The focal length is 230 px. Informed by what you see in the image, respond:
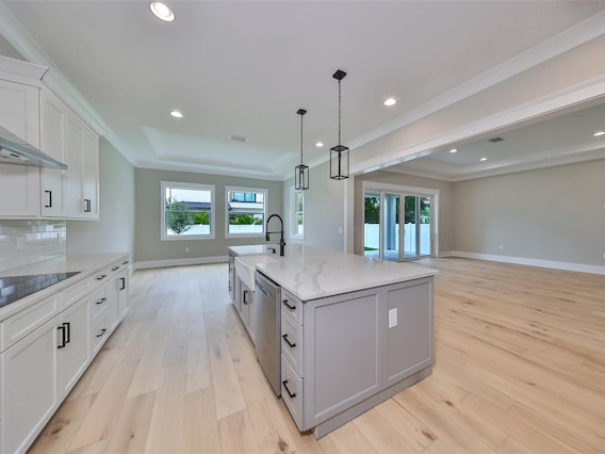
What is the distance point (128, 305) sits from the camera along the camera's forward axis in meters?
3.21

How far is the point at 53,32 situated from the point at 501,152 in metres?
7.68

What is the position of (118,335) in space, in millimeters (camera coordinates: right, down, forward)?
(-2009, 1192, 2667)

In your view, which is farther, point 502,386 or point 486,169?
point 486,169

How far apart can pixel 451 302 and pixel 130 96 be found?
17.3ft

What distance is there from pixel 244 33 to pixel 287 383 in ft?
8.91

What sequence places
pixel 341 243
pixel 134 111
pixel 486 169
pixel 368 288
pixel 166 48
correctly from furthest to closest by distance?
pixel 486 169 > pixel 341 243 > pixel 134 111 > pixel 166 48 > pixel 368 288

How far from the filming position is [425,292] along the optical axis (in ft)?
5.88

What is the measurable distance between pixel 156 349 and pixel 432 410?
249 centimetres

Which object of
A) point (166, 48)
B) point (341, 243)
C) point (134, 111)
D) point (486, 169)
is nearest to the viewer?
point (166, 48)

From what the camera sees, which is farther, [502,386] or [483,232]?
[483,232]

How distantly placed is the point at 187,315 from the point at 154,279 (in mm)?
2473

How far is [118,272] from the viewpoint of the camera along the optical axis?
278cm

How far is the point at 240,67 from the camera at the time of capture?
7.93ft

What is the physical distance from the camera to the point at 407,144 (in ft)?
11.2

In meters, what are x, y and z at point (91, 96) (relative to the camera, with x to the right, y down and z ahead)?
(-2.59, -1.61, 3.00)

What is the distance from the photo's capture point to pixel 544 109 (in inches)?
79.2

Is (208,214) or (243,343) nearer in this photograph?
(243,343)

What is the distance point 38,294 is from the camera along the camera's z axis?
1400 millimetres

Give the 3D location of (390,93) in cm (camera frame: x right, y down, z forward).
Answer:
(111, -166, 282)

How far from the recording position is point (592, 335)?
2.38 m

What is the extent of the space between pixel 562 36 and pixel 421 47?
1.14 m

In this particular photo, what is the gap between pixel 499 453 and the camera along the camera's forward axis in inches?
47.7
